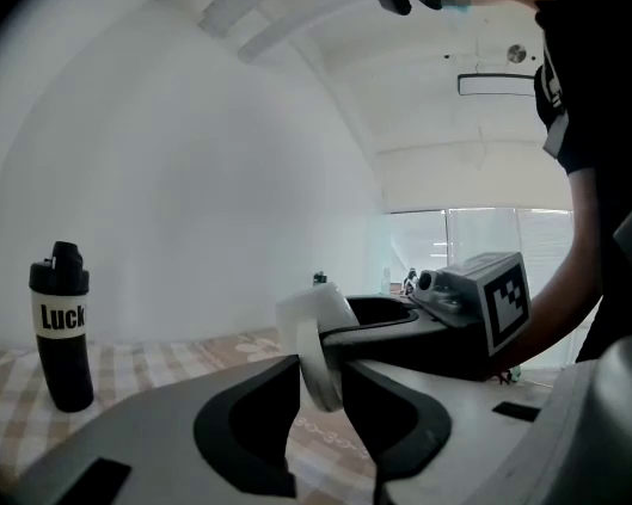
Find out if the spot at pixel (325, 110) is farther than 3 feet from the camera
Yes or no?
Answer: yes
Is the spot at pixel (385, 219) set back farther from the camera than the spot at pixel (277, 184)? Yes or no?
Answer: yes
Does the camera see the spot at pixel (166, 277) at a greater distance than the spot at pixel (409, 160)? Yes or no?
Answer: no
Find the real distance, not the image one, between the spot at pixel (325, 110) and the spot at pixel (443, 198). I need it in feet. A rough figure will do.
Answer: 7
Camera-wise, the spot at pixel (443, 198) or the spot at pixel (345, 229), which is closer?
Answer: spot at pixel (345, 229)
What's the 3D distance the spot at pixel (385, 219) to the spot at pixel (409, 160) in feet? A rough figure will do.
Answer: 3
